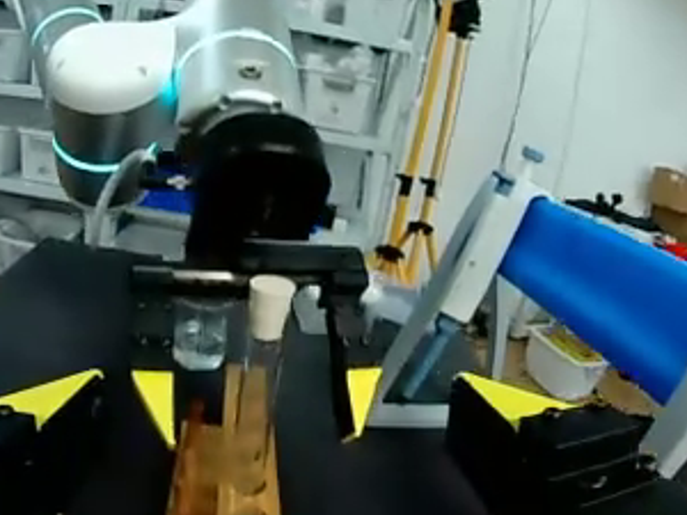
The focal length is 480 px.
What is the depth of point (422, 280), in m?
2.59
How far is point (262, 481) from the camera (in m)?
0.25
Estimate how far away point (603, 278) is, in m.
0.24
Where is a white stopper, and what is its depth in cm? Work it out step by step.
Position in the image: (269, 303)
Opposite edges: (272, 275), (272, 339)
Apparent size = 339 - 275 = 64 px
Real size: about 3.0 cm
Distance = focal length * real size / apparent size = 480 * 3.0 / 64 = 22.5 cm
